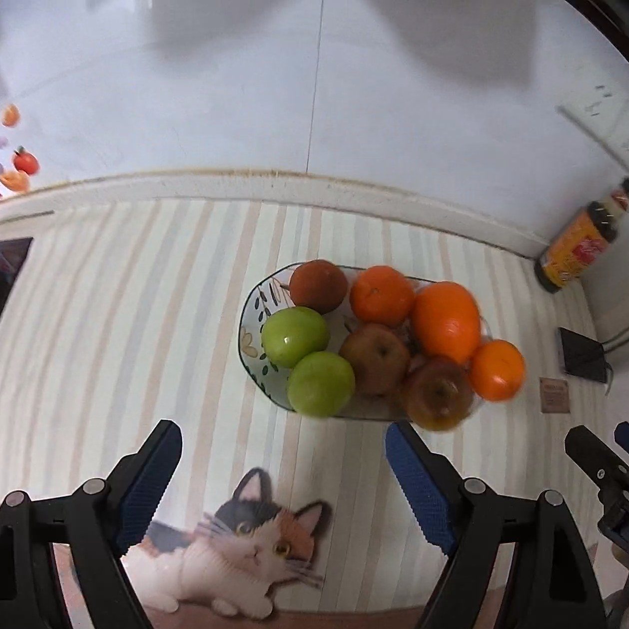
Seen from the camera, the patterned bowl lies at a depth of 308 mm.
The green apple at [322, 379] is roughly 49 mm across.
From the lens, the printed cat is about 237 mm away.
